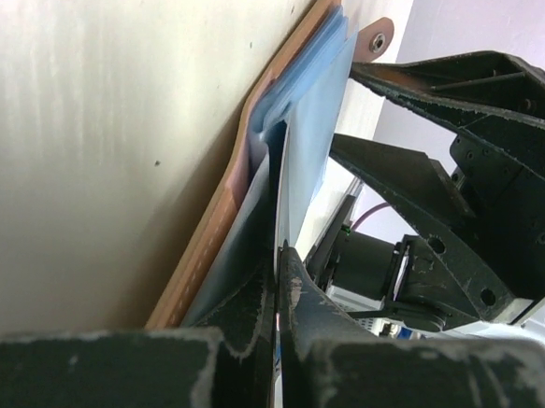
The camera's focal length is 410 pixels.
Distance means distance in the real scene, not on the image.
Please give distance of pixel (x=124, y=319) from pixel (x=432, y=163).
189 mm.
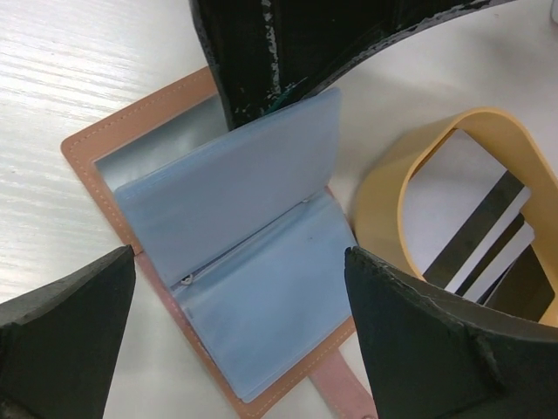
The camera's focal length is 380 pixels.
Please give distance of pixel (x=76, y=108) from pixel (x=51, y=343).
118 mm.
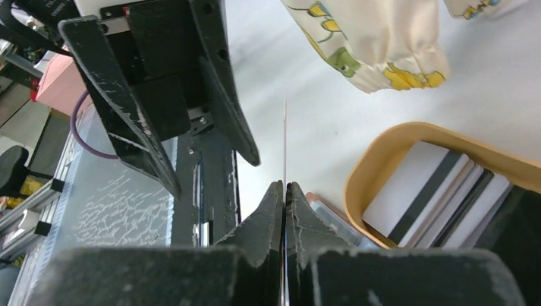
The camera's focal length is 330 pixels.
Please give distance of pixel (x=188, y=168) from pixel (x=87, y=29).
319 mm.
